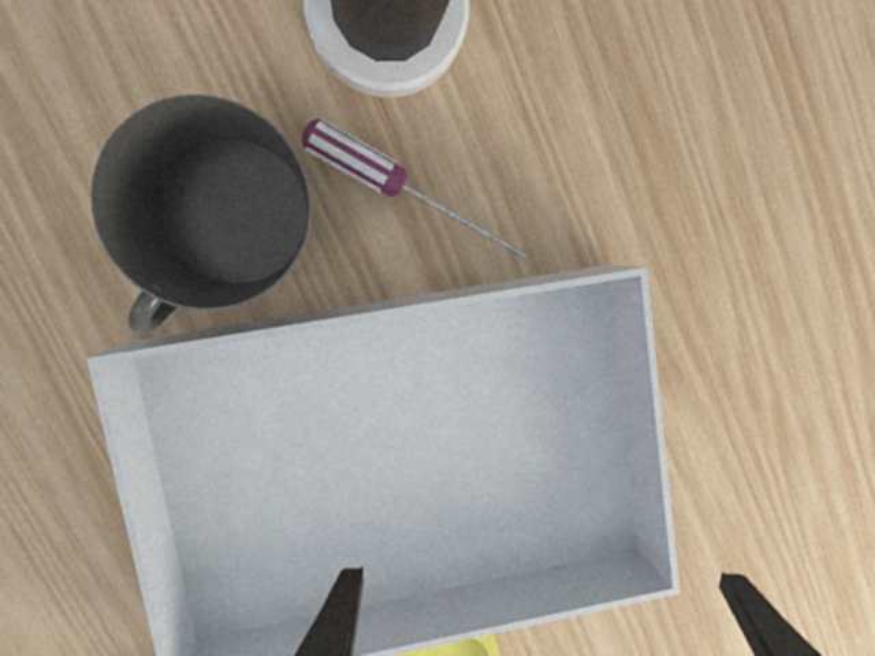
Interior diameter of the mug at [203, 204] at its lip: 9.5 centimeters
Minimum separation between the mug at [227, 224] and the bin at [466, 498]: 0.7 centimeters
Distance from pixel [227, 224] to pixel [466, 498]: 22.1 centimeters
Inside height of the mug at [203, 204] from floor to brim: 7.7 centimeters
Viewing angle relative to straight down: 10°
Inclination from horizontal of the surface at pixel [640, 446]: 90°
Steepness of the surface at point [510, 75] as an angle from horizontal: 0°
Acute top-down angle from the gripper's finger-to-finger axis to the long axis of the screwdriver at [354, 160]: 28°
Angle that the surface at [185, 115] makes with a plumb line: 5°
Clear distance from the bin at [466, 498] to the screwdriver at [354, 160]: 1.3 centimeters
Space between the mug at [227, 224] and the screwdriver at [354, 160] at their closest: 1.1 centimeters
